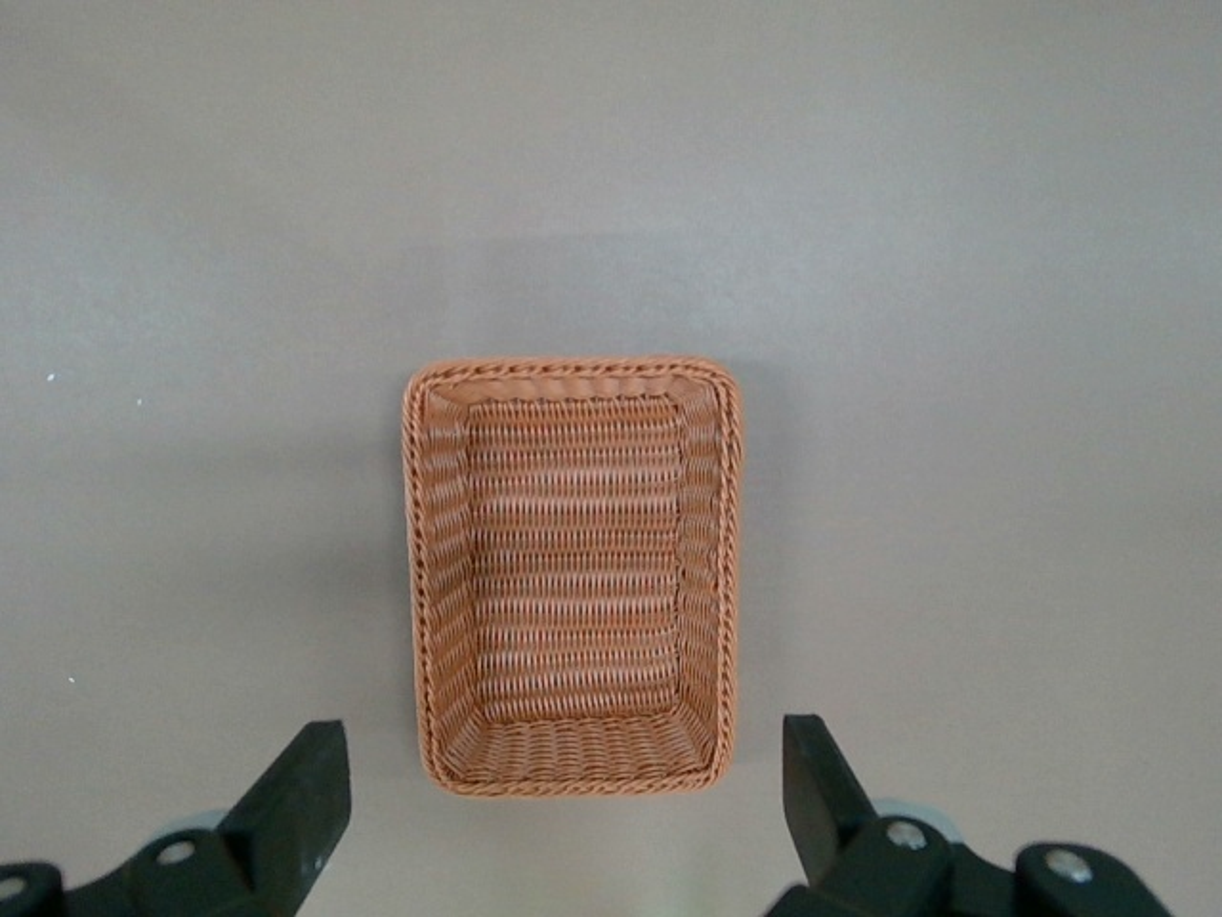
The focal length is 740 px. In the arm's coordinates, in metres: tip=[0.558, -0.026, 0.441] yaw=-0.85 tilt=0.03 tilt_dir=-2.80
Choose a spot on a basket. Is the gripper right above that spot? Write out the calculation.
Basket: pixel (575, 482)
Spot straight below the gripper: (602, 459)
Gap right in the picture ≈ -0.023 m
Gap up in the picture ≈ -0.018 m
Picture right, in the arm's axes = (cos(yaw), sin(yaw)) = (cos(-0.85), sin(-0.85)) = (0.660, -0.751)
Picture up, in the arm's axes = (-sin(yaw), cos(yaw)) = (0.751, 0.660)
Move = gap right × picture right + gap up × picture up = -0.023 × (0.660, -0.751) + (-0.018) × (0.751, 0.660) = (-0.029, 0.005) m
Goal = tip + move = (0.558, -0.026) + (-0.029, 0.005) = (0.529, -0.021) m
Distance to move = √((-0.029)² + 0.005²) = 0.029 m
Lined up (within 0.02 m)? 0.029 ≥ 0.02, so no
